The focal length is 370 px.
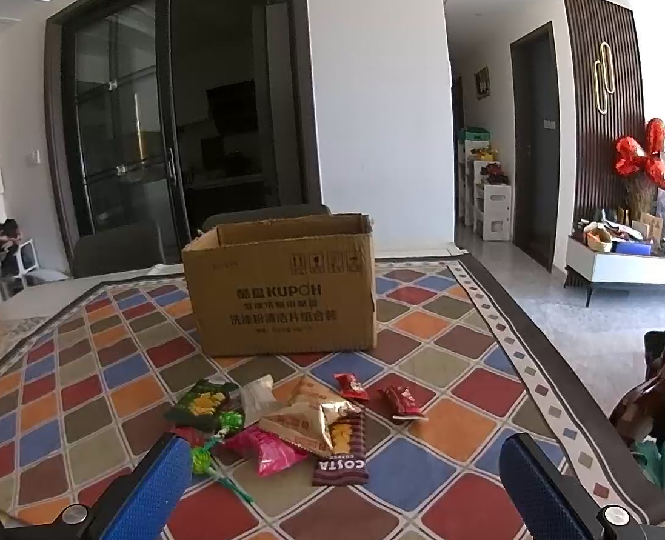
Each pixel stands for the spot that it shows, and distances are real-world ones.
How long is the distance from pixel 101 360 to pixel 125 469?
0.265 m

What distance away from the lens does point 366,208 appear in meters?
1.642

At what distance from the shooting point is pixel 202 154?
6.081 feet

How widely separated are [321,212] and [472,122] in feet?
13.557

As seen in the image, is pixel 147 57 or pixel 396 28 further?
pixel 147 57

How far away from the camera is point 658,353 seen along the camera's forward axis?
0.439 meters

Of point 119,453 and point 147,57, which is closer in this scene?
point 119,453

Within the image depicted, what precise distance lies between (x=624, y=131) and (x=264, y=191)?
2.499 m

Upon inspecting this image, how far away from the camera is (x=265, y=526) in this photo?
0.224 metres

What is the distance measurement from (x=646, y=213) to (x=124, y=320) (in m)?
3.026

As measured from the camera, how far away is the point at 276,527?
0.223 meters

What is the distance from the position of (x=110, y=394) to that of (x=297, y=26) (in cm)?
158.8

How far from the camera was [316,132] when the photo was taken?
1545 mm

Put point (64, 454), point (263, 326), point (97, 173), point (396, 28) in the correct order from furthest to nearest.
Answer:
point (97, 173), point (396, 28), point (263, 326), point (64, 454)

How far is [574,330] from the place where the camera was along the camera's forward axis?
181.6 centimetres

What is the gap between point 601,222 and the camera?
206.0cm

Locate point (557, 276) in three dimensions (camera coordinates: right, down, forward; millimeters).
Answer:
(1768, -5, 2577)

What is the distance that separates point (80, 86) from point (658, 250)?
3845 mm

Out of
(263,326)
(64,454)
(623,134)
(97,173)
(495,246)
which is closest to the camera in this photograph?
(64,454)

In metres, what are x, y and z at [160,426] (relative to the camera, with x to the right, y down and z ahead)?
(-0.188, 0.161, 0.346)

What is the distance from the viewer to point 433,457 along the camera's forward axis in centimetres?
28.1

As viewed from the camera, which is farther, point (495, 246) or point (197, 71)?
point (495, 246)

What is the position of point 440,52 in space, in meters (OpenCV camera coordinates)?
(0.452, -0.972, 1.394)
